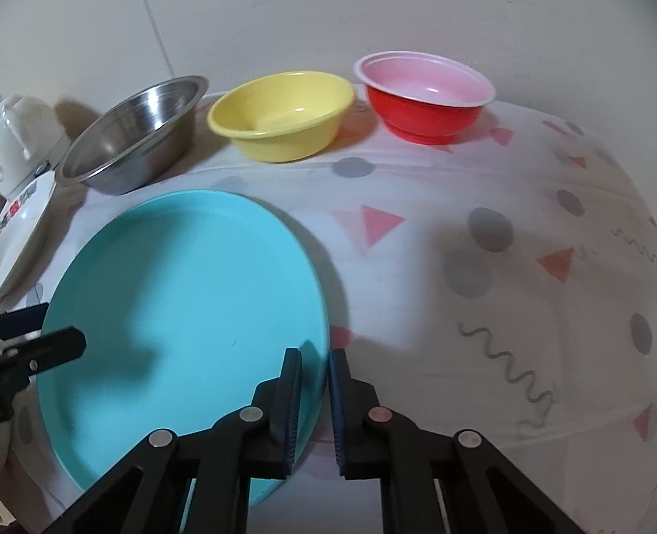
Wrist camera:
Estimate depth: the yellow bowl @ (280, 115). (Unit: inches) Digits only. 9.7
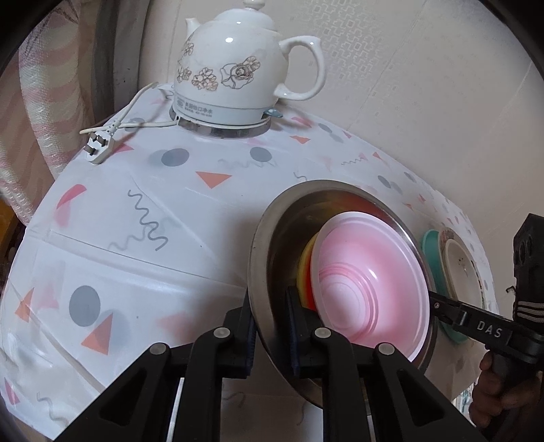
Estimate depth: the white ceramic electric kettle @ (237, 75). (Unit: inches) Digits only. 6.8
